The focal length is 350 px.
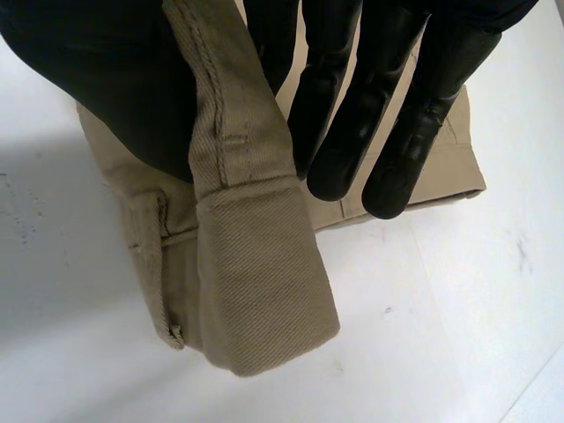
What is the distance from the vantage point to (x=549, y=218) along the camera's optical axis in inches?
15.92

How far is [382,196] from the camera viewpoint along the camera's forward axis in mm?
117

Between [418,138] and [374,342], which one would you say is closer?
[418,138]

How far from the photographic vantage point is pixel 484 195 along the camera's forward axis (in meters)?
0.339

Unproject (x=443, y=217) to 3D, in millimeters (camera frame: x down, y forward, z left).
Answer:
(7, 298, -142)

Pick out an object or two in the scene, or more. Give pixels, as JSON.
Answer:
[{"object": "waistband", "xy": [256, 256]}]

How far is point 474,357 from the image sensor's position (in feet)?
0.939

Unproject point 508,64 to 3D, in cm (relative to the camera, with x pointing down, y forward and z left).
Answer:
(-17.7, 42.3, -28.3)

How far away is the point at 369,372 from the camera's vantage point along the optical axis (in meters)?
0.227

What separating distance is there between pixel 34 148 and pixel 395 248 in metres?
0.230

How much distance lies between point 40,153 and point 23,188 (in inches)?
0.67

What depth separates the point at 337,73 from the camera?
0.126m

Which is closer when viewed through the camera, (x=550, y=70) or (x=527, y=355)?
(x=527, y=355)

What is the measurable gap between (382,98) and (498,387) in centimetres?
30.2

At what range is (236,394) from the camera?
0.587ft

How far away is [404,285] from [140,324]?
0.608 ft

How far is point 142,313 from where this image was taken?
0.164m

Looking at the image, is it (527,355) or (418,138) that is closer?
(418,138)
